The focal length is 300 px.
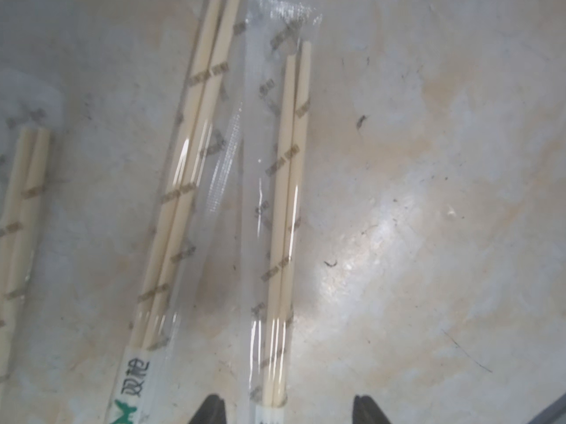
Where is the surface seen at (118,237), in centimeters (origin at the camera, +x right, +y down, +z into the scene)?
(-6.0, 0.9, 10.7)

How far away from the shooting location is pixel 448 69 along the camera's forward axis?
0.108 metres

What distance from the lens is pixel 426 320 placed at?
0.127m

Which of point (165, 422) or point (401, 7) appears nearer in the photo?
point (401, 7)

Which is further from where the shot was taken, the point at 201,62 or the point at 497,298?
the point at 497,298

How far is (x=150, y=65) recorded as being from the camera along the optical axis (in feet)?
0.323

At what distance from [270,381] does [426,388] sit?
0.246 feet

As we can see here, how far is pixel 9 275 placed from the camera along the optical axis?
0.104m

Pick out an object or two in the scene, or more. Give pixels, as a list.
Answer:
- white band (129,394)

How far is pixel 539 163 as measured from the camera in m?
0.118

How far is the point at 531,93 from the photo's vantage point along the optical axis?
0.112 metres

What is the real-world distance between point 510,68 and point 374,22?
52mm

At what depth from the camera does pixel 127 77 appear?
3.88 inches

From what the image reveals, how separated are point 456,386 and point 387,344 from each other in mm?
45

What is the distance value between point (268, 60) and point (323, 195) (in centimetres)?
4.7

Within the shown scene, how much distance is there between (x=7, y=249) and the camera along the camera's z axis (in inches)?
4.06

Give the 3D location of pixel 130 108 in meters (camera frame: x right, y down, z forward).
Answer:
(-0.050, -0.031, 0.100)
